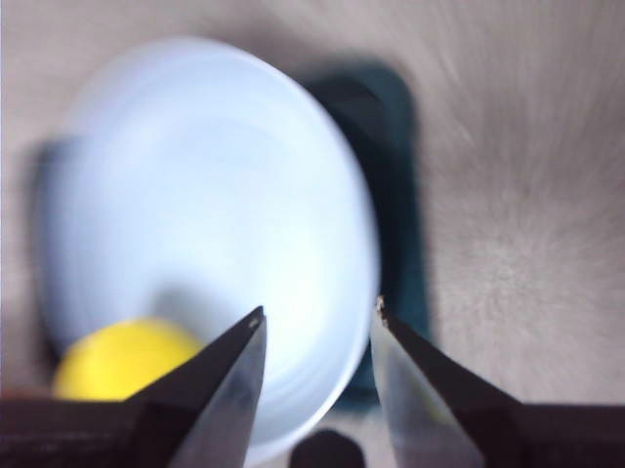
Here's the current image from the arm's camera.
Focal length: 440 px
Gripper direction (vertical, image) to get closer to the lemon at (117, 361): down.
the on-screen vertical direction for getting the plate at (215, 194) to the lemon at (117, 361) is down
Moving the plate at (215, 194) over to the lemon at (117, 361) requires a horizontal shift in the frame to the left.
